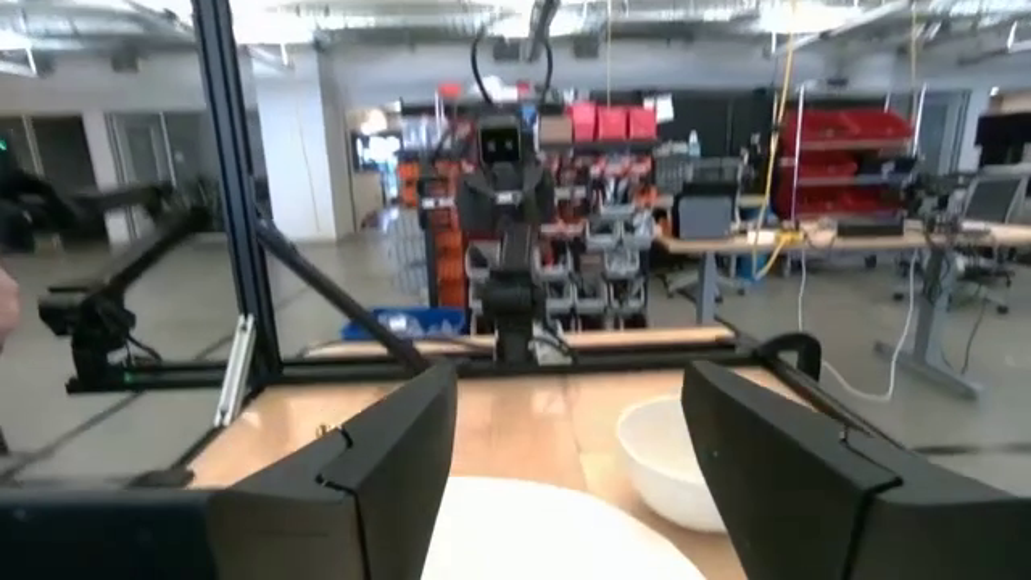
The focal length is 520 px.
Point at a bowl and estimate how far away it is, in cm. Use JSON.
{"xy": [667, 477], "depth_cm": 38.6}
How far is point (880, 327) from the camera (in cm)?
323.7
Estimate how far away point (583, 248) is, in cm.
225.0
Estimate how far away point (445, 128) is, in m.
2.630
